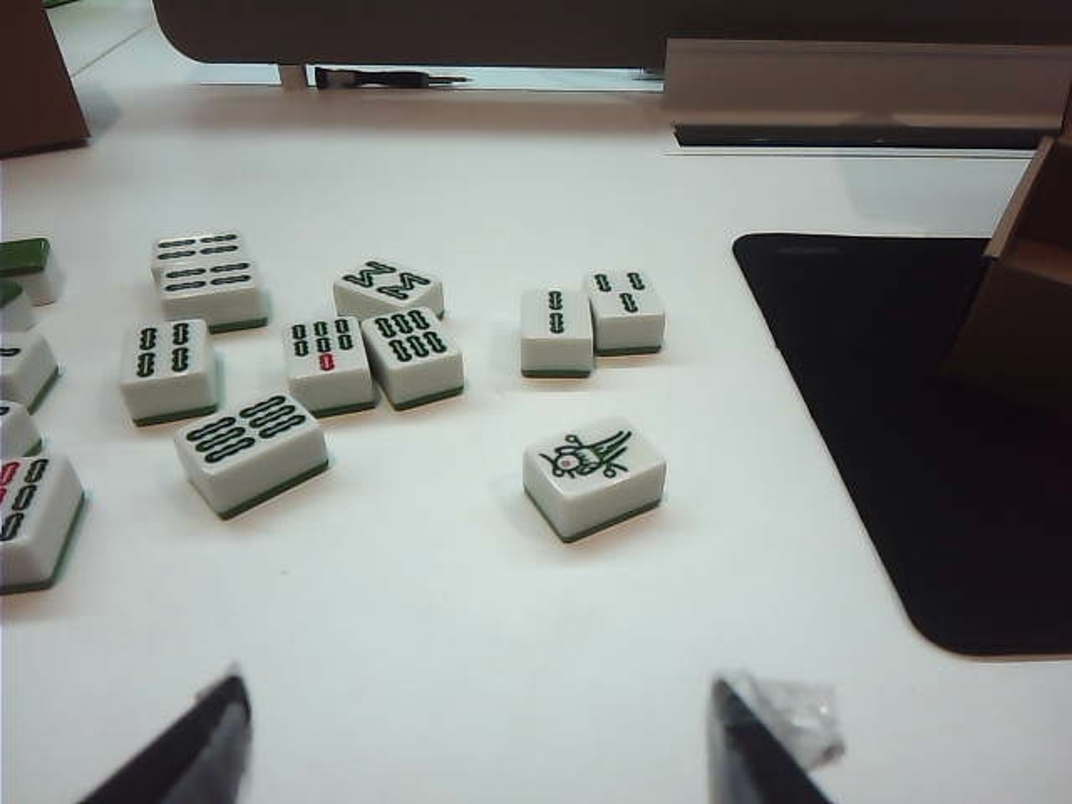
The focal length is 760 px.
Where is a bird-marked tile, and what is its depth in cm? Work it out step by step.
Location: (595, 478)
Edge pixels: (533, 502), (657, 448)
Size in pixels = √((657 − 533)² + (502 − 448)²) = 135 px
Real size ≈ 5.0 cm
Distance = focal length × real size ÷ size in pixels = 760 × 5.0 ÷ 135 = 28.1 cm
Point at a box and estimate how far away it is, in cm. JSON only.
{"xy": [1022, 285], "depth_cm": 31.0}
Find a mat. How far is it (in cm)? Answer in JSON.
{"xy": [905, 436], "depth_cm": 31.9}
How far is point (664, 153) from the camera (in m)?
0.577
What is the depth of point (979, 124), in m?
0.662
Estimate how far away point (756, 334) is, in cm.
38.2
